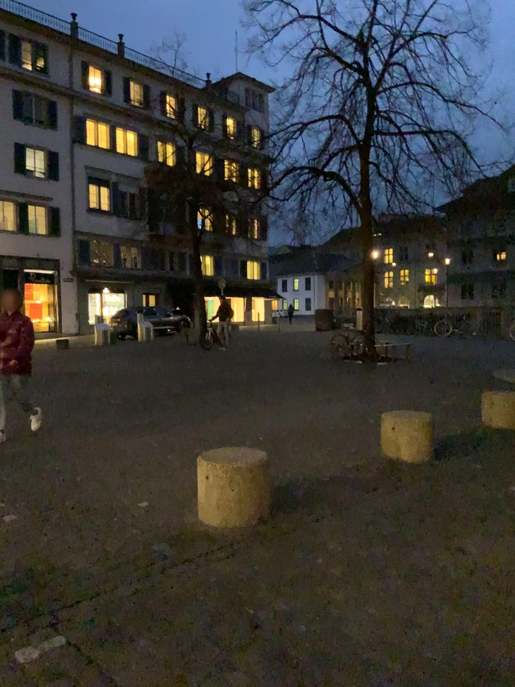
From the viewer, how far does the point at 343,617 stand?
2.57m

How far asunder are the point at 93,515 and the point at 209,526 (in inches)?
31.5

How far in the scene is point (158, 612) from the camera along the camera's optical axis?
102 inches

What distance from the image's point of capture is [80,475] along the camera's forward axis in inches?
183

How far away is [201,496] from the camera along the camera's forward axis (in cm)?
371

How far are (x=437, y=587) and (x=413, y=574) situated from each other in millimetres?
164

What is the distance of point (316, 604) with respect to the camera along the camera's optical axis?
2.69 metres

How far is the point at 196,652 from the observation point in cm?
229

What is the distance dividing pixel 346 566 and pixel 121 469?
7.83 ft

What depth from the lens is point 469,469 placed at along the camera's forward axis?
491cm

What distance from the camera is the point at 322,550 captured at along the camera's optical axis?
3.29 metres

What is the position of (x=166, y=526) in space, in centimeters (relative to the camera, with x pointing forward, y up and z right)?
(362, -121, -57)

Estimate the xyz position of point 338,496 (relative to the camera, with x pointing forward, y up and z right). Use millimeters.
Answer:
(4223, -1190, 605)

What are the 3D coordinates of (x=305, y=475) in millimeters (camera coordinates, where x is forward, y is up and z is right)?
(4777, -1166, 414)

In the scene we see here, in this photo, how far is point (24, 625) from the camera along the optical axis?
2469 millimetres
